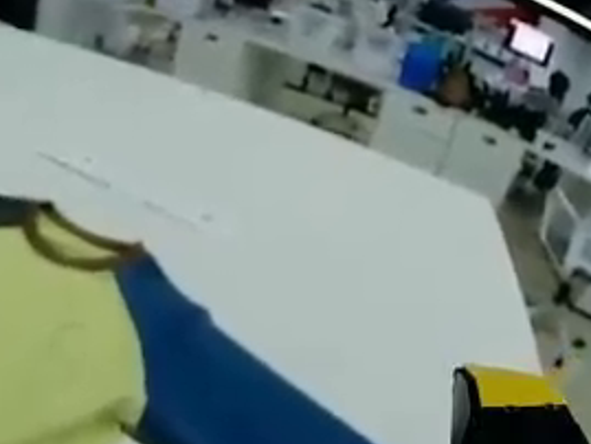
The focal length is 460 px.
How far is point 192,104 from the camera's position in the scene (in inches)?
38.23

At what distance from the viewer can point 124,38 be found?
3022mm

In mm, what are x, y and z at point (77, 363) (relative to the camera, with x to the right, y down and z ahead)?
(-162, 115, 323)

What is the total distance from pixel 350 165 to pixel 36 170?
601mm

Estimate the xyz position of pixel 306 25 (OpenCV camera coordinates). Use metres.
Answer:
(0.089, -1.019, 2.300)

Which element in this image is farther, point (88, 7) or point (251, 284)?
point (88, 7)

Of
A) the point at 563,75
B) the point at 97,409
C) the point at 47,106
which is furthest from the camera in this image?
the point at 563,75

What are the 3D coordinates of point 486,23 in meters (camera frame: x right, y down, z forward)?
(3.486, -3.234, 7.096)

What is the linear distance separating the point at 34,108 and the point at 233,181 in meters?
0.383

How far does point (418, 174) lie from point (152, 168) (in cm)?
62.7

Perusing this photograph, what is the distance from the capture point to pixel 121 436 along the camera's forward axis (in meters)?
0.289

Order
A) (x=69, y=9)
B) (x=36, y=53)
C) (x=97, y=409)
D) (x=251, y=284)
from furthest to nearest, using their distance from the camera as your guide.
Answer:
(x=69, y=9)
(x=36, y=53)
(x=251, y=284)
(x=97, y=409)

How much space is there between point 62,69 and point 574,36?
8.299 meters

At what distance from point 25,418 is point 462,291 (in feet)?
1.862

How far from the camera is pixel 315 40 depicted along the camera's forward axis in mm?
2333

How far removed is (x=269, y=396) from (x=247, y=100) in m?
2.545

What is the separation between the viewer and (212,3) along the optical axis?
257.1 cm

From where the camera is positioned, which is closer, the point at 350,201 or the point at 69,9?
the point at 350,201

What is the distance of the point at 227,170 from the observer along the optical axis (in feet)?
2.419

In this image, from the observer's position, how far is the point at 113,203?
544mm

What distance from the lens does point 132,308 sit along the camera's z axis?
399 millimetres

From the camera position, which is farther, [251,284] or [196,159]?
[196,159]

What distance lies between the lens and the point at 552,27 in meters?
6.605
